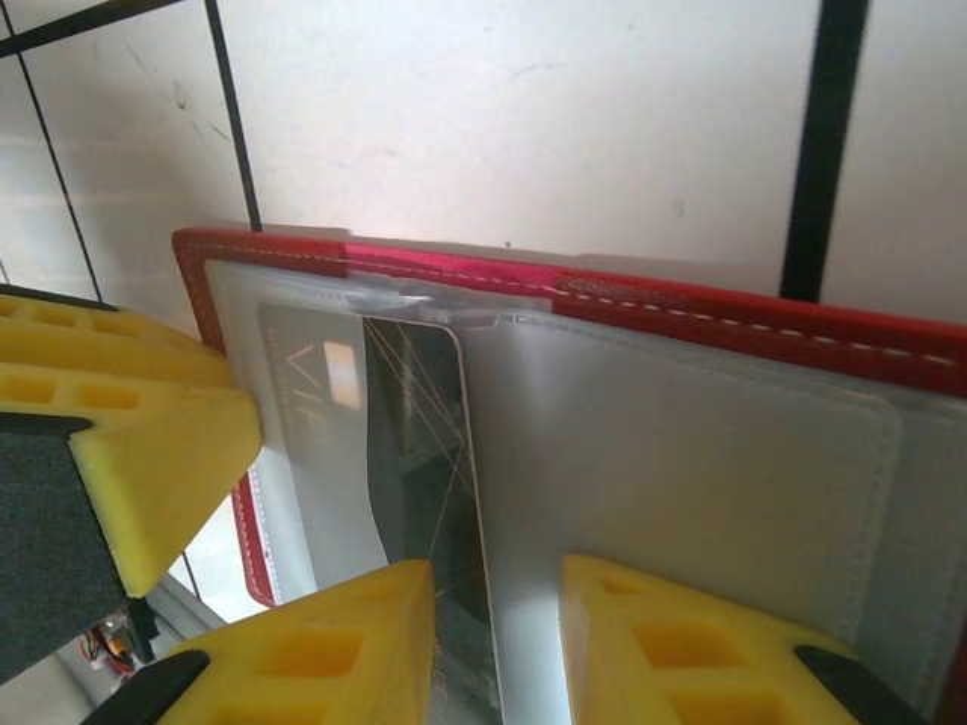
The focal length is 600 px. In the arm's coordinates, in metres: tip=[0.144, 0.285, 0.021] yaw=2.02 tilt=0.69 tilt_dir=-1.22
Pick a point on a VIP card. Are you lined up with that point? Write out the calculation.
VIP card: at (393, 438)
Where the gripper would land if lowered vertically: (519, 568)
Error right in the image ~ -0.026 m
Error up in the image ~ 0.016 m
Image right, in the arm's axes = (cos(yaw), sin(yaw)) = (cos(2.02), sin(2.02)) = (-0.434, 0.901)
Image up, in the arm's axes = (-sin(yaw), cos(yaw)) = (-0.901, -0.434)
Move = error right * image right + error up * image up = -0.026 * (-0.434, 0.901) + 0.016 * (-0.901, -0.434) = (-0.003, -0.030) m
Target = tip + move = (0.144, 0.285) + (-0.003, -0.030) = (0.141, 0.255) m
Distance to move = sqrt((-0.003)**2 + (-0.030)**2) = 0.030 m
Lined up (within 0.02 m)? 0.030 >= 0.02, so no
